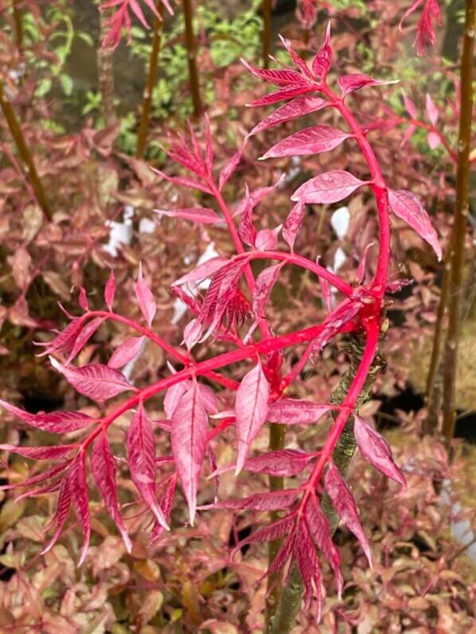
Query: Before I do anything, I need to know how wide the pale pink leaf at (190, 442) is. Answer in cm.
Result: Around 2 centimetres across.
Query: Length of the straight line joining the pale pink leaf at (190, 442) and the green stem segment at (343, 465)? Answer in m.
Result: Best guess: 0.18 metres.
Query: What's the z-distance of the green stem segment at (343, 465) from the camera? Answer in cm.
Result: It's about 74 centimetres away.
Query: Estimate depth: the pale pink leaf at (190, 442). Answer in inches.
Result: About 23 inches from the camera.
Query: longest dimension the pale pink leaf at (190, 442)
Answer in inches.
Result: Probably 3 inches.
